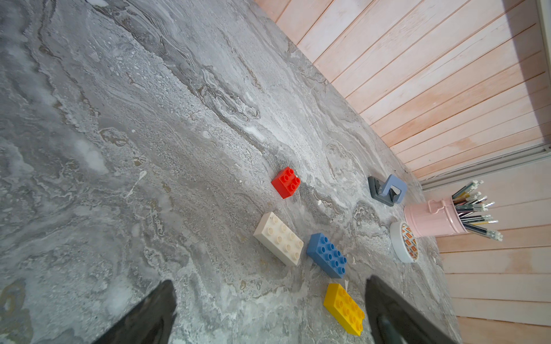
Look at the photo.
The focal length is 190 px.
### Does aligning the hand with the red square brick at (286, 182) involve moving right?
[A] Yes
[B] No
A

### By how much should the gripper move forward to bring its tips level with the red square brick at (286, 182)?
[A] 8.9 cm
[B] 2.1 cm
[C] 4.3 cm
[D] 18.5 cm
D

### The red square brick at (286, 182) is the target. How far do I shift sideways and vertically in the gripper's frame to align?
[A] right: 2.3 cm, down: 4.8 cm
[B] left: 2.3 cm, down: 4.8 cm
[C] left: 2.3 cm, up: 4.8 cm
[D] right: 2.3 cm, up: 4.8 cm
A

